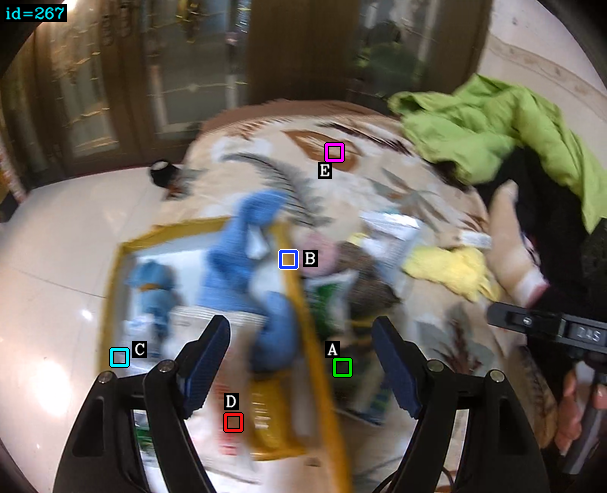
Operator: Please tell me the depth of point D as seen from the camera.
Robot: About 11.3 cm.
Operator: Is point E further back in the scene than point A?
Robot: Yes.
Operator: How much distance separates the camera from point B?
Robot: About 20.6 cm.
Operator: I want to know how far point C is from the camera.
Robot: About 15.8 cm.
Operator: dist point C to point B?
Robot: About 19.6 cm.
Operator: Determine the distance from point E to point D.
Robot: About 40.2 cm.
